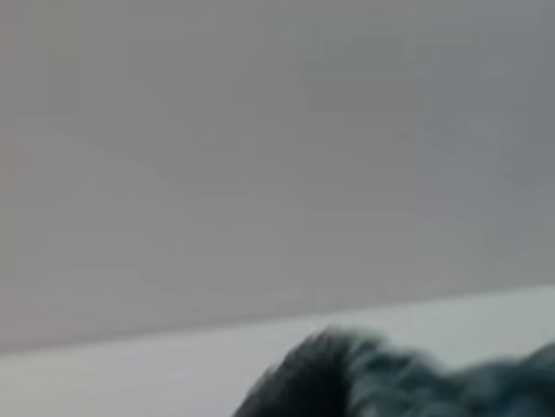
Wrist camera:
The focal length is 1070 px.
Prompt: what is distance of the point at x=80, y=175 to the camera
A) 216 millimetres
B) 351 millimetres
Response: B

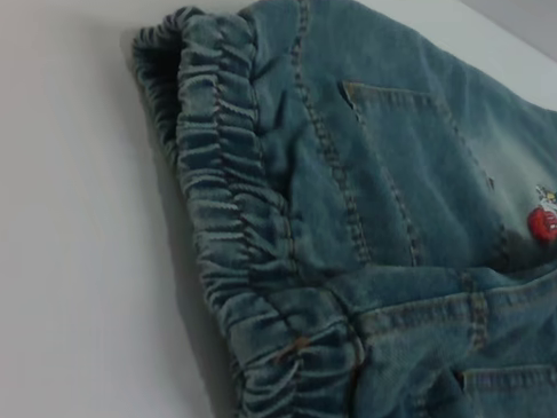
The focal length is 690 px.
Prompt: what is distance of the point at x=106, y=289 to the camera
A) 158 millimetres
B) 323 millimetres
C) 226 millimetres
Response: C

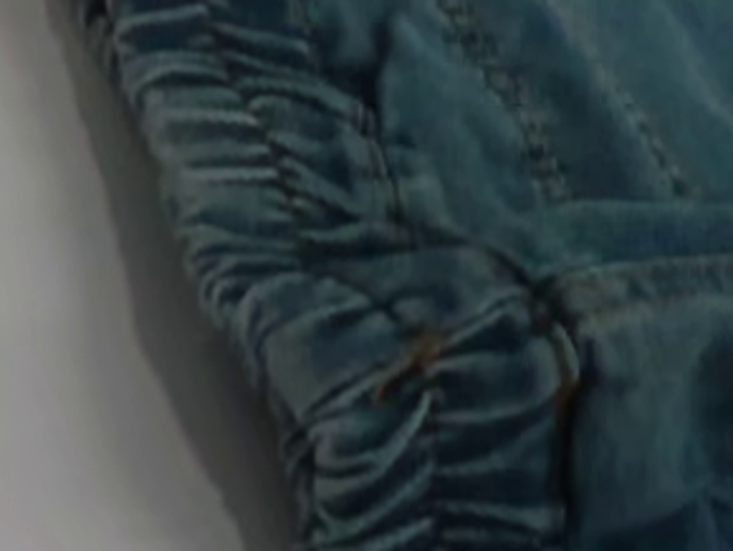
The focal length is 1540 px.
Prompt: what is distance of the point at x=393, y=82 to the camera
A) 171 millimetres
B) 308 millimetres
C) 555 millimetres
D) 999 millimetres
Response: B

